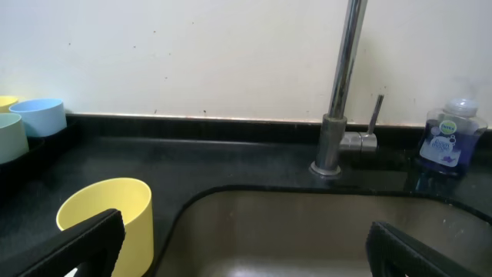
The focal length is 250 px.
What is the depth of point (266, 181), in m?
0.40
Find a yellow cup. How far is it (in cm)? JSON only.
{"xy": [121, 193], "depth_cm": 26.8}
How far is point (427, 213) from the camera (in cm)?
39.5
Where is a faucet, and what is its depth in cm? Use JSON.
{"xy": [337, 139], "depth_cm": 39.4}
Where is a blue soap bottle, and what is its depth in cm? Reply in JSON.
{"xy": [455, 128], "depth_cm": 41.5}
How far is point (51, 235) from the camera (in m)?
0.30
